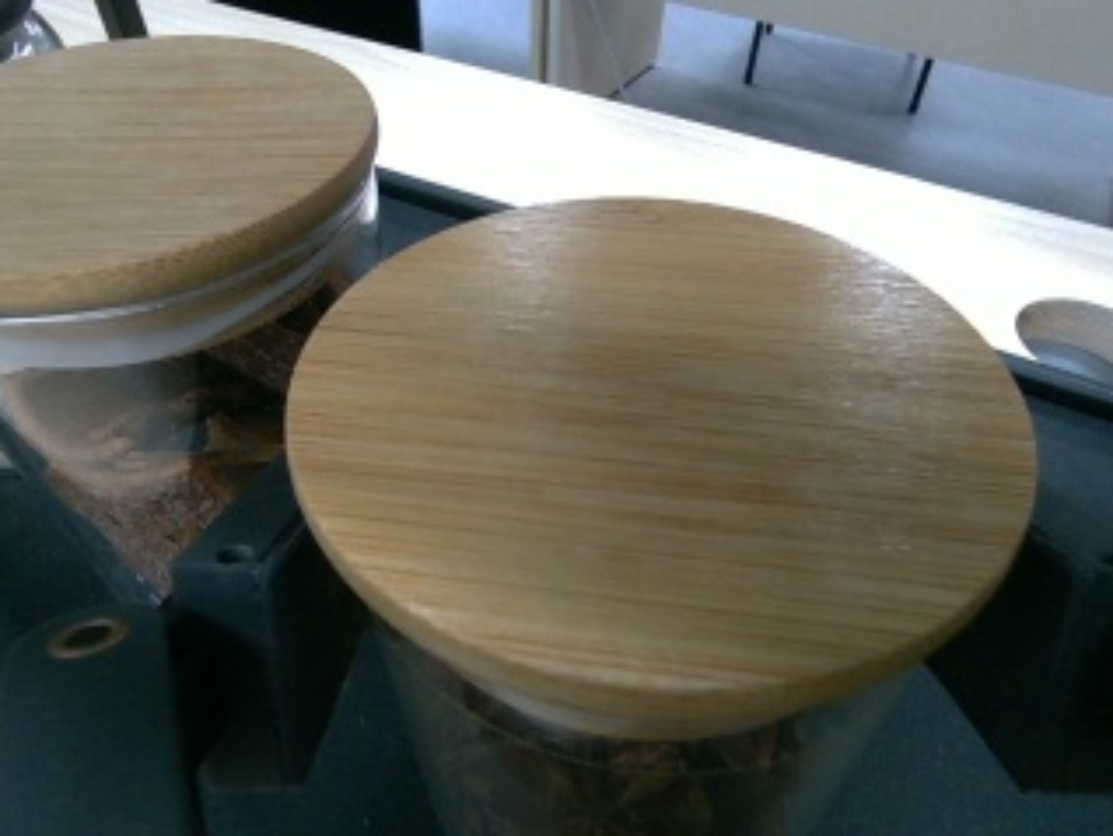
- Pick the nearer of the wooden lid at x=663, y=459 and the jar at x=103, y=208.
- The wooden lid.
- How wide do my fingers need to spread to hold the wooden lid at x=663, y=459?
- 5.7 cm.
